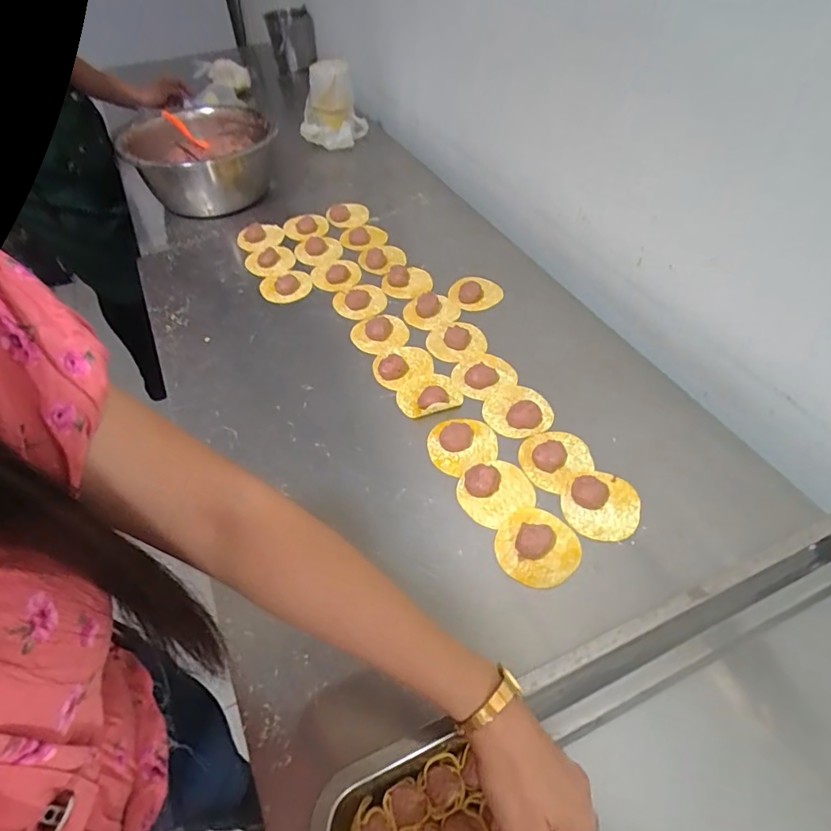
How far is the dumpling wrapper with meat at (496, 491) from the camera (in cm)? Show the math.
Edges: (463, 511), (524, 474)
Actual size: about 7.8 cm
Apparent size = sqrt((524 - 463)^2 + (511 - 474)^2) = 71 px
Focal length: about 510 px
Distance from the camera = focal length * actual size / apparent size = 510 * 7.8 / 71 = 56.0 cm
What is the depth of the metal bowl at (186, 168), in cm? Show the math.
Edges: (114, 148), (273, 148)
Actual size: about 31.7 cm
Apparent size = 273 - 114 = 159 px
Distance from the camera = focal length * actual size / apparent size = 510 * 31.7 / 159 = 101.7 cm
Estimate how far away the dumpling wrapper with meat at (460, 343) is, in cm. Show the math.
Edges: (425, 343), (487, 343)
Actual size: about 8.7 cm
Apparent size = 487 - 425 = 62 px
Distance from the camera = focal length * actual size / apparent size = 510 * 8.7 / 62 = 71.6 cm
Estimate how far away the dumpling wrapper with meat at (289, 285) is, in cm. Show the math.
Edges: (260, 294), (312, 281)
Actual size: about 8.7 cm
Apparent size = sqrt((312 - 260)^2 + (294 - 281)^2) = 54 px
Distance from the camera = focal length * actual size / apparent size = 510 * 8.7 / 54 = 82.2 cm
